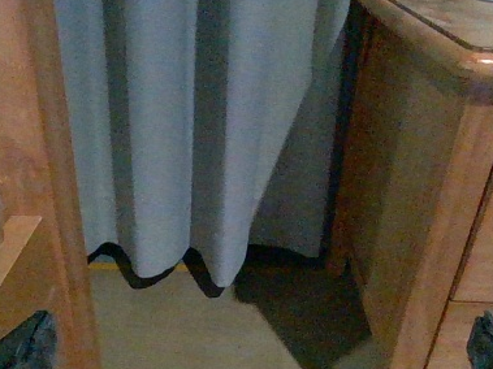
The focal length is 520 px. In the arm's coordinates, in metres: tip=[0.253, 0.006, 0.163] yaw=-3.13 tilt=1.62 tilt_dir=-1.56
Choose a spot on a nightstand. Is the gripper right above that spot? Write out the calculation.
Nightstand: at (474, 74)
Where the gripper would land: below the picture
Gap right in the picture ≈ 0.187 m
Gap up in the picture ≈ 0.309 m
Picture right, in the arm's axes = (cos(yaw), sin(yaw)) = (cos(-3.13), sin(-3.13)) = (-1.000, -0.012)
Picture up, in the arm's axes = (-sin(yaw), cos(yaw)) = (0.012, -1.000)
Move = gap right × picture right + gap up × picture up = 0.187 × (-1.000, -0.012) + 0.309 × (0.012, -1.000) = (-0.183, -0.311) m
New position = tip + move = (0.253, 0.006) + (-0.183, -0.311) = (0.070, -0.305) m
Distance to move = √((-0.183)² + (-0.311)²) = 0.361 m
Lined up (within 0.02 m)? 0.361 ≥ 0.02, so no
